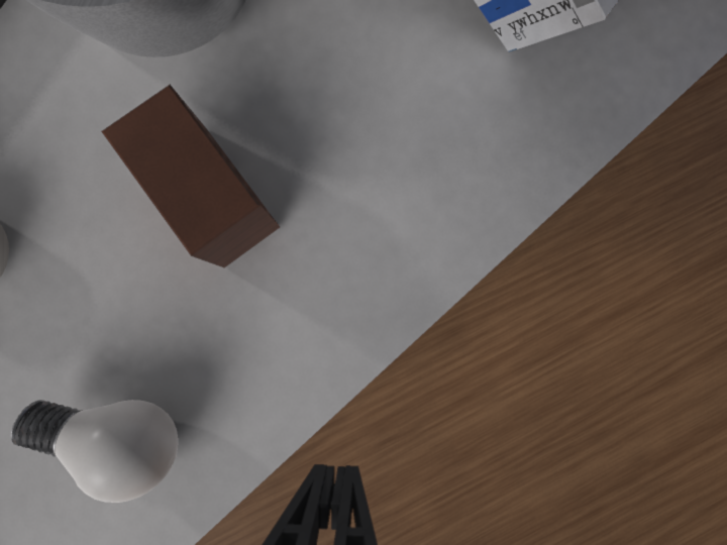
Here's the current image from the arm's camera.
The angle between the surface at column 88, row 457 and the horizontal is 15 deg.
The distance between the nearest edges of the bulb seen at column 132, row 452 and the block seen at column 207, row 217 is 2.2 in.
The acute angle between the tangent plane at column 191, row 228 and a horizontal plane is 0 deg.
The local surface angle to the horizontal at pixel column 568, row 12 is 90 deg.
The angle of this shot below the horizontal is 84 deg.
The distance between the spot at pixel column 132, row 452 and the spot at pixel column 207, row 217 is 3.2 in.
